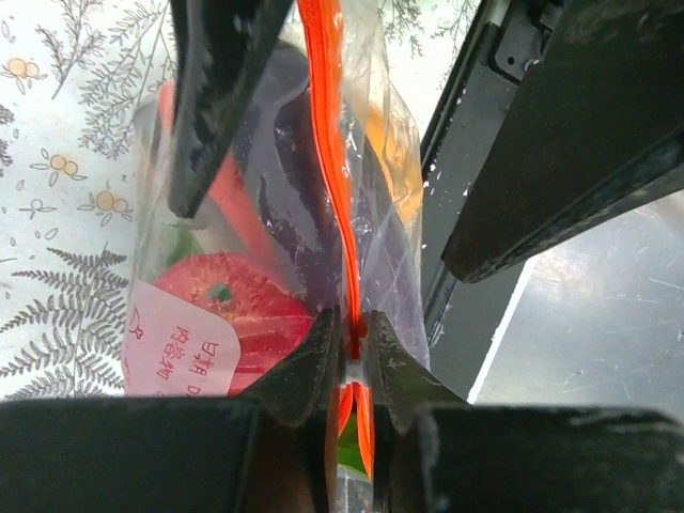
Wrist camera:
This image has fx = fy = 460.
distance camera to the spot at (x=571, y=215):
10 centimetres
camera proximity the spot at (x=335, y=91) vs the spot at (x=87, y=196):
the spot at (x=335, y=91)
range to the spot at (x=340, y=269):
15 centimetres
